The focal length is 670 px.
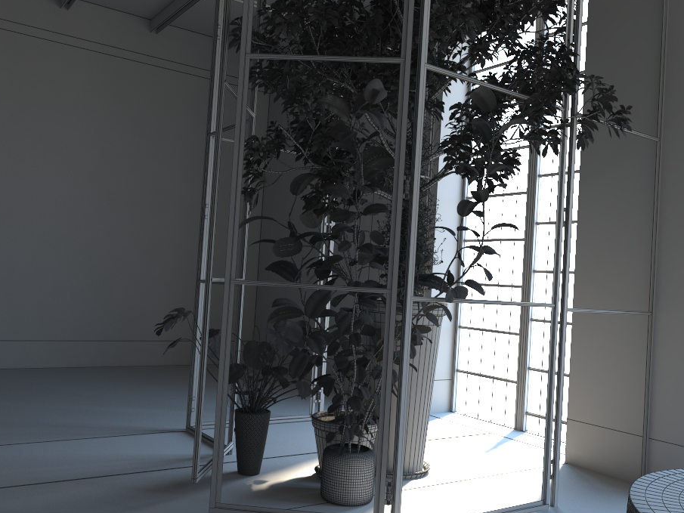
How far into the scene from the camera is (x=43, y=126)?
7680mm

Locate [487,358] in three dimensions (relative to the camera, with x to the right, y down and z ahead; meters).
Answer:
(1.35, 0.95, 6.23)

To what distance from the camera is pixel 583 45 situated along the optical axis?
5.62 m

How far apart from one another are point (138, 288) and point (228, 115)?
2.61 metres

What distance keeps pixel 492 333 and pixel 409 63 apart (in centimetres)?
360

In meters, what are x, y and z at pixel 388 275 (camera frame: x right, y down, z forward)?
(0.22, 0.09, 3.15)

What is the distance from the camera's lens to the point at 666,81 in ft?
14.4

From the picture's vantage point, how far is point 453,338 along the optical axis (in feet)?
21.5

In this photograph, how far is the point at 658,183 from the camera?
4368mm

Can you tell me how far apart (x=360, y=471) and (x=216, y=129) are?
2.00m

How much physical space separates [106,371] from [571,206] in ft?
19.1

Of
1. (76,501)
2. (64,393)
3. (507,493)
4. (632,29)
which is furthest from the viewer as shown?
(64,393)

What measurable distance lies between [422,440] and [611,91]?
7.84 ft

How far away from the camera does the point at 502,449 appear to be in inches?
201

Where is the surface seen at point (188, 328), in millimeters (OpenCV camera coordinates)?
(-1994, 933, 8695)

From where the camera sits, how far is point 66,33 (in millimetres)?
7828

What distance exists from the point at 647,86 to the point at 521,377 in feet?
8.59

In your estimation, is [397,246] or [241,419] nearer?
[397,246]

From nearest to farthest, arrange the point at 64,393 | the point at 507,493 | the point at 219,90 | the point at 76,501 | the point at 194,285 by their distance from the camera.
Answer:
the point at 76,501 < the point at 219,90 < the point at 507,493 < the point at 64,393 < the point at 194,285

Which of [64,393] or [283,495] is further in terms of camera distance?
[64,393]

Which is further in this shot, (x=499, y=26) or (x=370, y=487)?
(x=499, y=26)

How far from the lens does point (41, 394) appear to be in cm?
609

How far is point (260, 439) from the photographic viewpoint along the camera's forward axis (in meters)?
4.00
